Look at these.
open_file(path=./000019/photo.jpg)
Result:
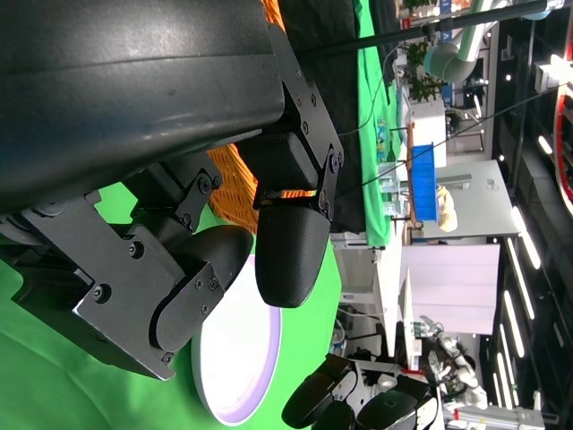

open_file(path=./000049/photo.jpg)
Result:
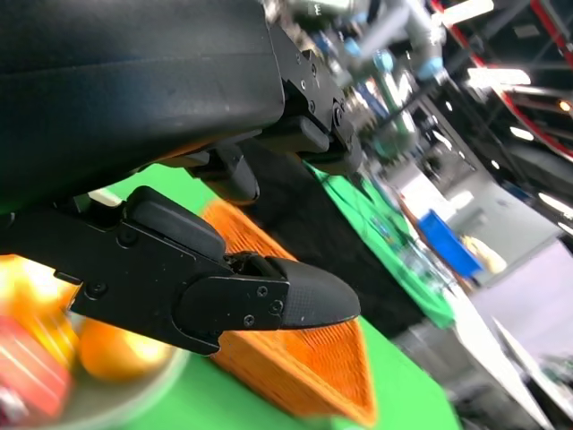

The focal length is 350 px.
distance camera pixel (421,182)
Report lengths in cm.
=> 208 centimeters
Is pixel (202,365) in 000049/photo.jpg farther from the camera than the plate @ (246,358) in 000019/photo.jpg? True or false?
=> False
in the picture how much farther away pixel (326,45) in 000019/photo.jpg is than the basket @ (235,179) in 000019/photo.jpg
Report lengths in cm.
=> 51 centimeters
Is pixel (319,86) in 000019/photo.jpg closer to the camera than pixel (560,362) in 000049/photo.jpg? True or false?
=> True
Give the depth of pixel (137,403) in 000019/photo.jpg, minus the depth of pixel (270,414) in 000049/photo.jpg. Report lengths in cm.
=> -9 centimeters
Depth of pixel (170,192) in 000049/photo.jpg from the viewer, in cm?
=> 55 centimeters
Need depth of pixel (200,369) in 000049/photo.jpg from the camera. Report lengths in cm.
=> 37 centimeters
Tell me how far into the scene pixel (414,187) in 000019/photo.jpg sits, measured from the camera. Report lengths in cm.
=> 120 centimeters
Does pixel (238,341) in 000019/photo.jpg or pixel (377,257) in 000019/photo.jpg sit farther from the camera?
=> Pixel (377,257) in 000019/photo.jpg
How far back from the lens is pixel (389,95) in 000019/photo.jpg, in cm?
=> 129 centimeters
